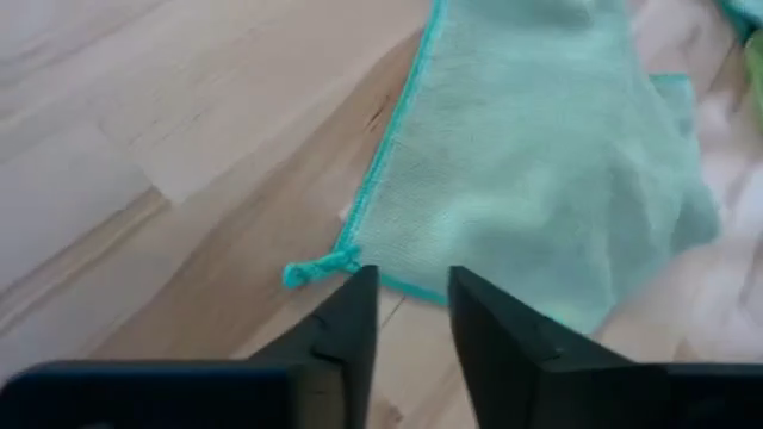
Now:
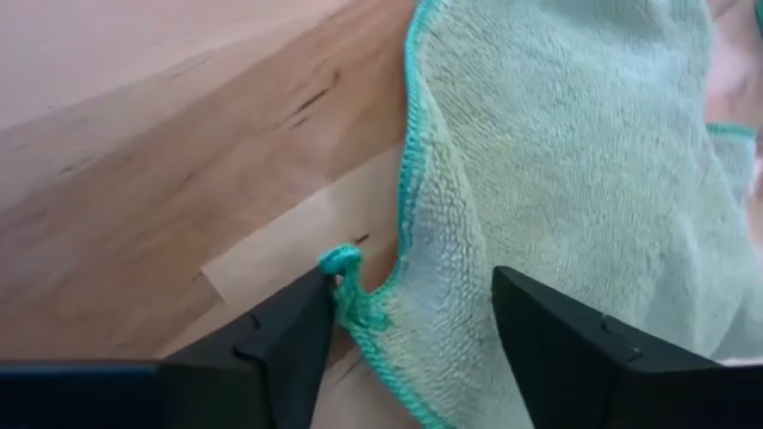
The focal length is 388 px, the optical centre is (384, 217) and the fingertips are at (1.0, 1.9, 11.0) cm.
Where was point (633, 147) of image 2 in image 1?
[579, 104]
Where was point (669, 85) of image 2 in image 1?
[600, 59]
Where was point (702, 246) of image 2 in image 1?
[648, 162]
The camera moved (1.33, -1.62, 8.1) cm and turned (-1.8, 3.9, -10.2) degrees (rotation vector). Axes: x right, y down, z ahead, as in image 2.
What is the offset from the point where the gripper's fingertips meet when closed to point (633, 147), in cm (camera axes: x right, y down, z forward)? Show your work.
Same point in image 1: (579, 104)
Lens distortion: small
Without the rotation = (579, 104) rotated by (1.8, -3.9, 10.2) degrees = (566, 128)
Parallax in x = 566 − 633 = -67 px
Pixels from centre = 566 − 384 = 182 px
Depth = (focal length × move right − pixels from centre × move ahead) / parallax = (388 × 1.33 − 182 × 8.1) / (-67) = (516.04 − 1474.2) / (-67) = -958.16 / (-67) = 14.3 cm
Right of the camera ≈ 9.4 cm
Down from the camera ≈ -2.6 cm
From the fingertips = (right, down, depth) − fingertips = (9.4, -2.6, 14.3) − (1.0, 1.9, 11.0) = (8.4, -4.5, 3.3) cm
Between the fingers? no
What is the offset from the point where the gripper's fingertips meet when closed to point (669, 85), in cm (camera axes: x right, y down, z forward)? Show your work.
Same point in image 1: (600, 59)
Lens distortion: small
Without the rotation = (600, 59) rotated by (1.8, -3.9, 10.2) degrees = (594, 88)
Parallax in x = 594 − 669 = -75 px
Pixels from centre = 594 − 384 = 210 px
Depth = (focal length × move right − pixels from centre × move ahead) / parallax = (388 × 1.33 − 210 × 8.1) / (-75) = (516.04 − 1701) / (-75) = -1184.96 / (-75) = 15.8 cm
Right of the camera ≈ 11.8 cm
Down from the camera ≈ -5.5 cm
From the fingertips = (right, down, depth) − fingertips = (11.8, -5.5, 15.8) − (1.0, 1.9, 11.0) = (10.8, -7.4, 4.8) cm
Between the fingers? no
